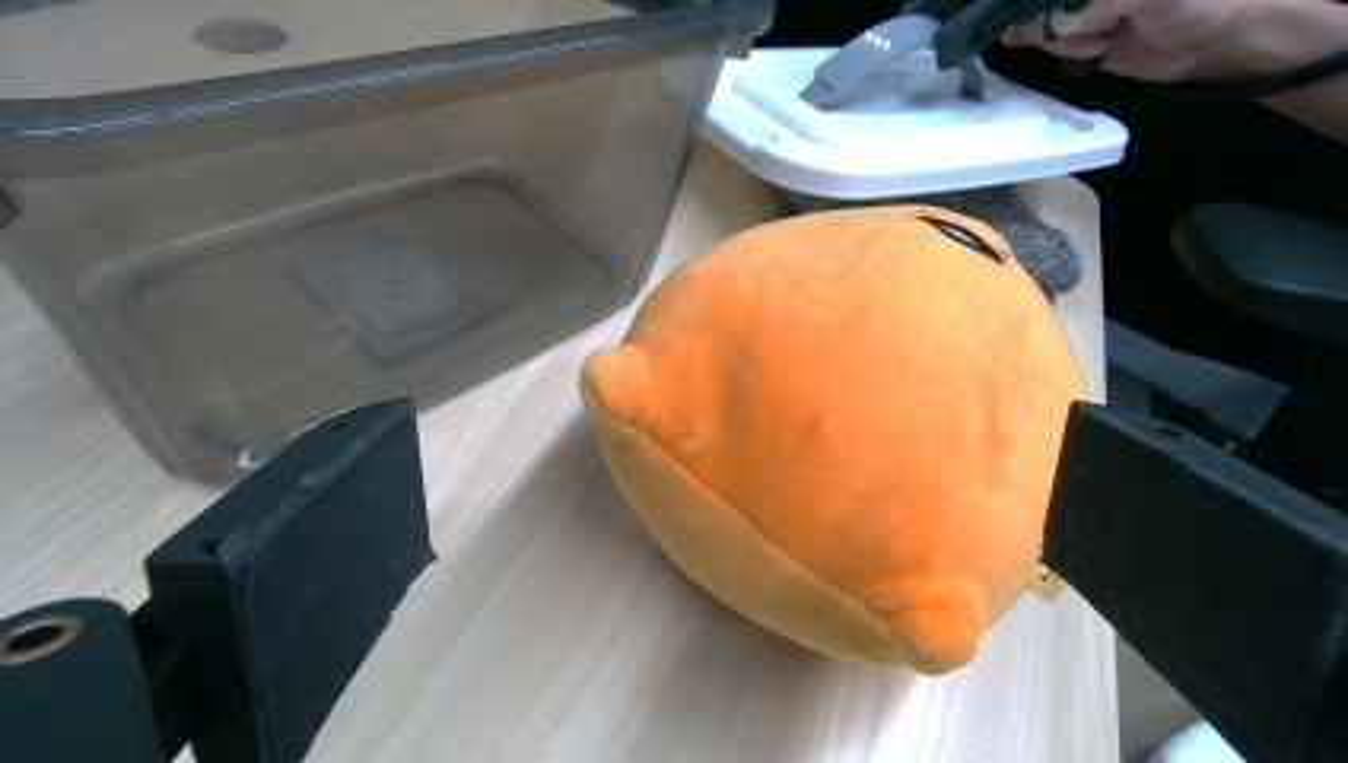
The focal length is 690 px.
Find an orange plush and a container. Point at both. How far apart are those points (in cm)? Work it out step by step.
Orange plush: pixel (834, 386), depth ≈ 15.1 cm
Container: pixel (338, 192), depth ≈ 16.0 cm
Difference across the image ≈ 12.2 cm
Depth difference = 16.0 − 15.1 = 0.9 cm
Straight-line distance = √(difference across the image² + depth difference²) = √(12.2² + 0.9²) = 12.2 cm
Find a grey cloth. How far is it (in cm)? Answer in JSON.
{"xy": [1047, 249], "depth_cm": 37.5}
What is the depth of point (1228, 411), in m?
1.350
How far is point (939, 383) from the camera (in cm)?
15.4
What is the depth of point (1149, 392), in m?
1.413
